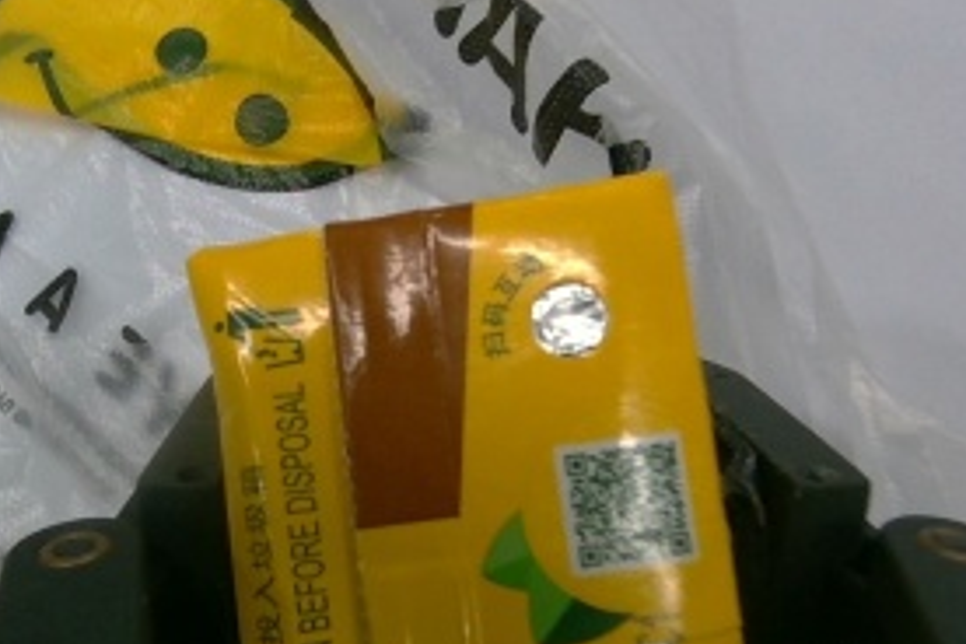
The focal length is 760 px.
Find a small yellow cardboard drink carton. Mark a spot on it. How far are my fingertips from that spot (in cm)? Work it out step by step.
Where the fingertips would meet: pixel (485, 432), depth ~ 11.2 cm
Small yellow cardboard drink carton: pixel (484, 582), depth ~ 7.0 cm
Forward = object depth - fingertip depth = 7.0 - 11.2 = -4.2 cm
Right of the fingertips ~ -0.3 cm
Down from the fingertips ~ 1.1 cm
Total distance = sqrt(forward**2 + right**2 + down**2) = sqrt((-4.2)**2 + (-0.3)**2 + 1.1**2) = 4.4 cm
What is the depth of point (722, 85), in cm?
16.5
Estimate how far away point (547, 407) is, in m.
0.07
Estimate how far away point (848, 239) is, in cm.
16.6
